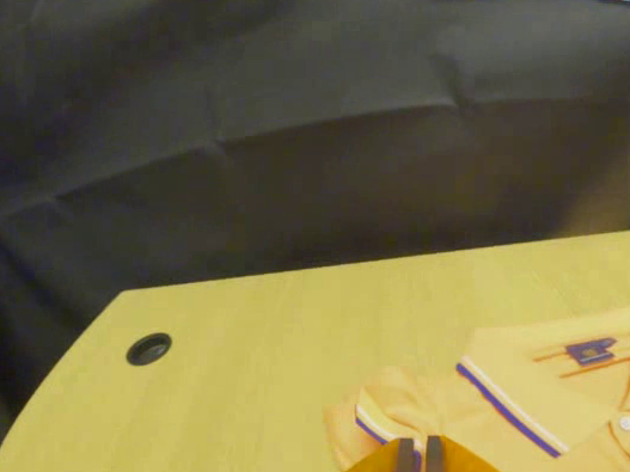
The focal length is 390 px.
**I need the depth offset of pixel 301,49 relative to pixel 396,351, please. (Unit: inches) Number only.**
6.7

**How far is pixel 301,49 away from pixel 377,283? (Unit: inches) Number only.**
13.7

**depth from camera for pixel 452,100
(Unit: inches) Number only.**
16.8

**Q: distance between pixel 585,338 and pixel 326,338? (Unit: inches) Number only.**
8.2

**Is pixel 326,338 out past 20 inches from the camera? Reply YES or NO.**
NO.

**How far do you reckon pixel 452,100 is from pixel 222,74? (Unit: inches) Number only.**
12.0

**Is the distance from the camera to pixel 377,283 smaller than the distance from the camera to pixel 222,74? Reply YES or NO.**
YES.

